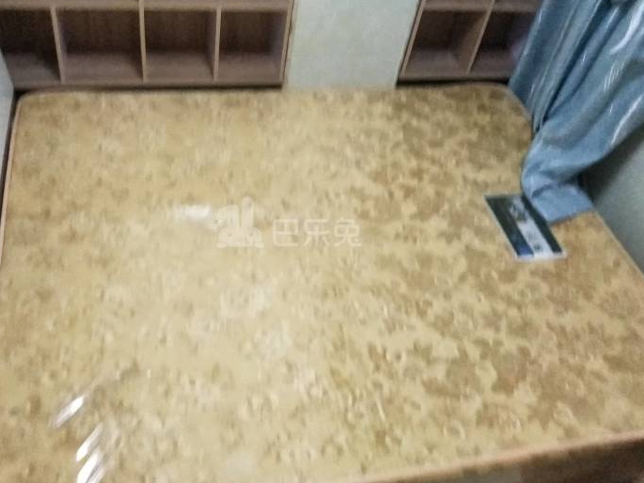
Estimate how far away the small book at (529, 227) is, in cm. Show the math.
Endpoints: (485, 197), (563, 254)
True span ≈ 29.8 cm
Span in pixels = √((563 - 485)² + (254 - 197)²) = 97 px
Focal length ≈ 700 px
Distance = focal length · true span / span in pixels = 700 · 29.8 / 97 = 215.1 cm
